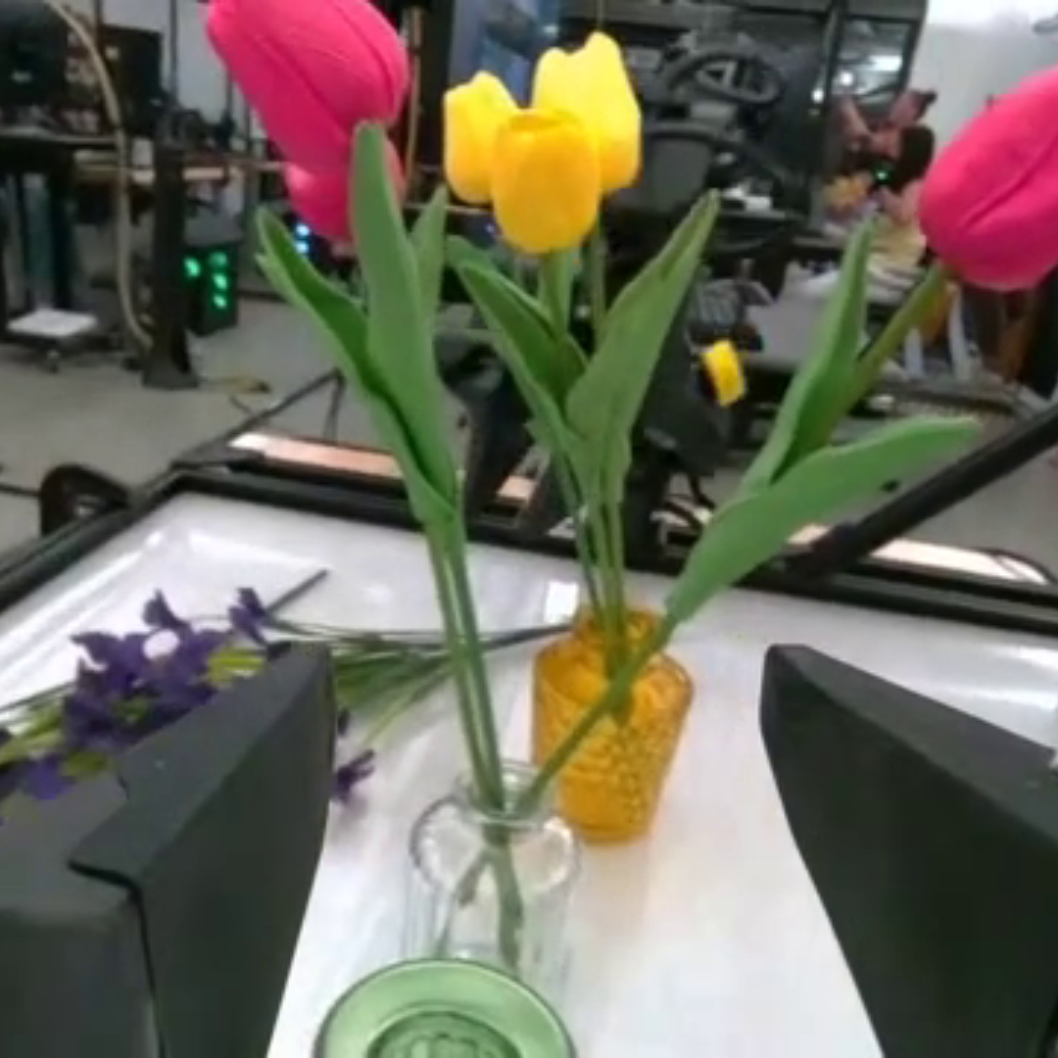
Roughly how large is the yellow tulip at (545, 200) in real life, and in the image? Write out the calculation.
Real size ≈ 3.9 cm
Edges: (545, 113), (545, 251)
Size in pixels = 251 − 113 = 138 px
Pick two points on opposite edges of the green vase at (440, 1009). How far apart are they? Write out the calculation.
Real size ≈ 4.5 cm
Edges: (333, 1009), (551, 1009)
Size in pixels = 551 − 333 = 218 px
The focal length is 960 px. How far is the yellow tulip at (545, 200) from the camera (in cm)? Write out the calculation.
Distance = focal length × real size / size in pixels = 960 × 3.9 / 138 = 27.1 cm
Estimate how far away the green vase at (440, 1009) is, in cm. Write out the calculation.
Distance = focal length × real size / size in pixels = 960 × 4.5 / 218 = 19.8 cm
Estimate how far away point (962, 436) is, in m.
0.22
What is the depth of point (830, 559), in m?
0.71
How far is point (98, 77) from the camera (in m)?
4.17
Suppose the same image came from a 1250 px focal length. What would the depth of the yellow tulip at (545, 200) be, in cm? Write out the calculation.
Distance = focal length × real size / size in pixels = 1250 × 3.9 / 138 = 35.3 cm
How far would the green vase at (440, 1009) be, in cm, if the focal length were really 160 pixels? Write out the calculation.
Distance = focal length × real size / size in pixels = 160 × 4.5 / 218 = 3.3 cm
